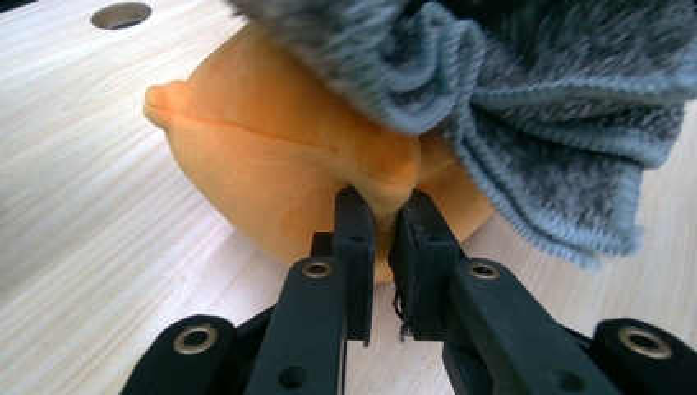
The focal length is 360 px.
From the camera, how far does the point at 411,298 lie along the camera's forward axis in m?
0.08

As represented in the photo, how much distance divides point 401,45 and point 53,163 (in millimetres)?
221

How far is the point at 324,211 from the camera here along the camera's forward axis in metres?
0.11

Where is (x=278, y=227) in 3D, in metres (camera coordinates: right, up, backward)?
(-0.024, -0.010, -0.120)

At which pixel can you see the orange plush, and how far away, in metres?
(288, 165), 0.104 metres

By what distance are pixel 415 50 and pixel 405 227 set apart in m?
0.04

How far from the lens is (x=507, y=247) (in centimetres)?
18.0

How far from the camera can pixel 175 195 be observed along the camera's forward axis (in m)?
0.19

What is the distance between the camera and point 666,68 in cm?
7.4

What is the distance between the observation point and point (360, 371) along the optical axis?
5.65 inches

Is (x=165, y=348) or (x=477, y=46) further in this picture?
(x=477, y=46)

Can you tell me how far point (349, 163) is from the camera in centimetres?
9.3

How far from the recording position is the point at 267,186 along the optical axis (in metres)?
0.12

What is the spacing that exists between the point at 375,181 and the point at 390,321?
8.8 centimetres

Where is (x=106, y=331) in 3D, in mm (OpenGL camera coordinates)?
(-103, -57, -150)

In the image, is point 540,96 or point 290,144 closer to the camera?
point 540,96

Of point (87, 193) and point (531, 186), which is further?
point (87, 193)

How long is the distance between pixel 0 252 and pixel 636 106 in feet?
0.83
